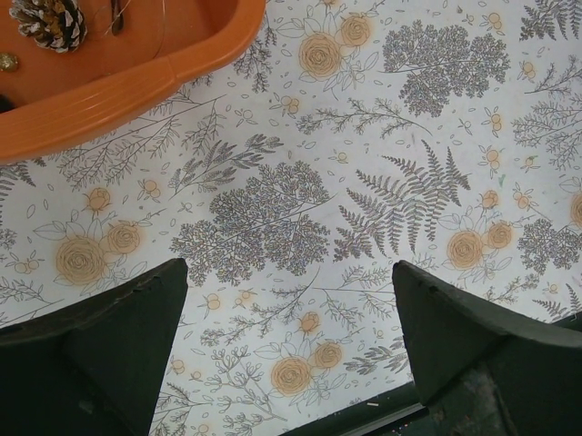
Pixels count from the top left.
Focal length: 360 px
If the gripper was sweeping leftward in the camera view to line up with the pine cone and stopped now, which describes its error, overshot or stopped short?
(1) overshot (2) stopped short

2

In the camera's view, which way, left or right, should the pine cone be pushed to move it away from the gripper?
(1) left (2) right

1

